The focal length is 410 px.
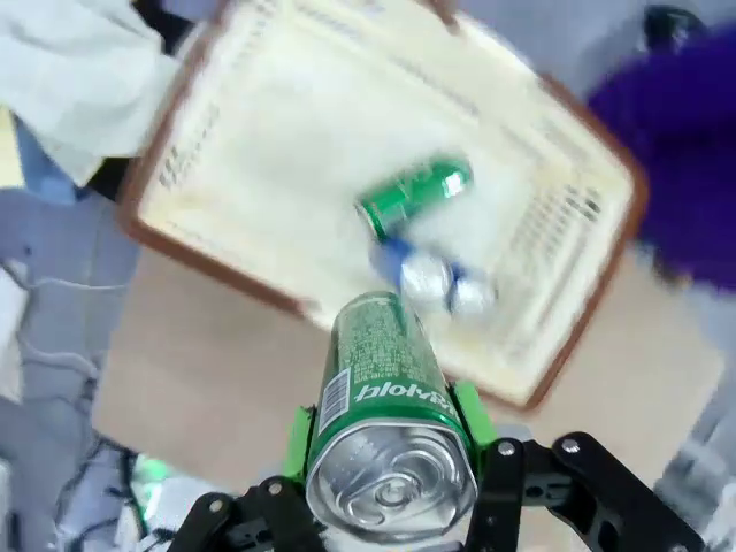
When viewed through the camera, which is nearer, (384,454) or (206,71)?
(384,454)

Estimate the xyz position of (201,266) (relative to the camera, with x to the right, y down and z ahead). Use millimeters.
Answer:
(-118, -21, 265)

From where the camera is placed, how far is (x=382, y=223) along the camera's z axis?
440 millimetres

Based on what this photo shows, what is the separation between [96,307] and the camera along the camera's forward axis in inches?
51.02

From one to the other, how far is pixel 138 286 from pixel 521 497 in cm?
49.1

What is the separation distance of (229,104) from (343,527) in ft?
1.34

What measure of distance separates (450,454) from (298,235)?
39.7 centimetres

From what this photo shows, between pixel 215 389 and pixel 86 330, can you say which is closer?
pixel 215 389

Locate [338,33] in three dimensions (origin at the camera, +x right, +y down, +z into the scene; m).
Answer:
(-0.042, -0.296, 0.401)

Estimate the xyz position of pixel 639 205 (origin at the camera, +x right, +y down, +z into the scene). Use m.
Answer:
(0.254, -0.089, 0.338)

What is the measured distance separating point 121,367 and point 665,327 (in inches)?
35.73

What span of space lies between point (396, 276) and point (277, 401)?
246 millimetres

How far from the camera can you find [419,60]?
373 millimetres

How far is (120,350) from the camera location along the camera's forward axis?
46.6 cm

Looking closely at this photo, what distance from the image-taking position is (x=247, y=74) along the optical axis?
14.83 inches

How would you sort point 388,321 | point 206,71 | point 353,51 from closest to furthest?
1. point 388,321
2. point 206,71
3. point 353,51

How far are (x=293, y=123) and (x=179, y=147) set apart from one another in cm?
17.4

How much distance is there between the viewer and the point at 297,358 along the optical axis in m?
0.52

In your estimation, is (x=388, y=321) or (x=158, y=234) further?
(x=158, y=234)

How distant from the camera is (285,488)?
9.9 cm

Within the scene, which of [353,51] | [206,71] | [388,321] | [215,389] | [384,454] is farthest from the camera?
[215,389]

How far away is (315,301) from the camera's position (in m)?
0.30

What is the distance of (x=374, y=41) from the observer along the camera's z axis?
38.4 centimetres
